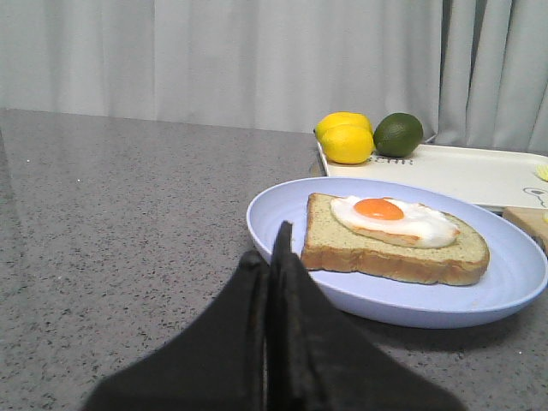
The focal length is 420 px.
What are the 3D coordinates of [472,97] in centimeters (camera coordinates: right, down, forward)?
(35.9, -16.2, 76.9)

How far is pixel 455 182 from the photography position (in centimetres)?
55.5

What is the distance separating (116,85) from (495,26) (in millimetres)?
667

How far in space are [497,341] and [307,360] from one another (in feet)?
0.81

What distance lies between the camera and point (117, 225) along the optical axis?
36.4 centimetres

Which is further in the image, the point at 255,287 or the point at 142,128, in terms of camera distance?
the point at 142,128

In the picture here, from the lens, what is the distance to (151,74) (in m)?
0.75

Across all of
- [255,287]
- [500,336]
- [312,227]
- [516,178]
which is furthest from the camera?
[516,178]

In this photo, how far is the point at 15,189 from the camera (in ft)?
1.39

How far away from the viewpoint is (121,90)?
0.76m

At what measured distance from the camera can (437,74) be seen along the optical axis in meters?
0.73

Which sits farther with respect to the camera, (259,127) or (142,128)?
(259,127)

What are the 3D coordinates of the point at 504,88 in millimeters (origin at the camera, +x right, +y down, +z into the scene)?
(416, -177, 766)

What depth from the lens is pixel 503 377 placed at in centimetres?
23.3

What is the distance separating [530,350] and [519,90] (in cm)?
64.1

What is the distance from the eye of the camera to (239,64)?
74.5 centimetres

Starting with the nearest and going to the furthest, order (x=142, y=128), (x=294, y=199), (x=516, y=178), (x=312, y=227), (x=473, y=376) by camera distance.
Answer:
(x=473, y=376) < (x=312, y=227) < (x=294, y=199) < (x=516, y=178) < (x=142, y=128)

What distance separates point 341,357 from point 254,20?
0.72 metres

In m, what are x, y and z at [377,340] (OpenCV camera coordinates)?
(0.061, 0.092, 0.253)

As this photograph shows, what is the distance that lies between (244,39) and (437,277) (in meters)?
0.56

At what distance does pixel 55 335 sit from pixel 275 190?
0.21 meters

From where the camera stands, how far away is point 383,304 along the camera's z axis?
0.763 ft

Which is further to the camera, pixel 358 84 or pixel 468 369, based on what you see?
pixel 358 84
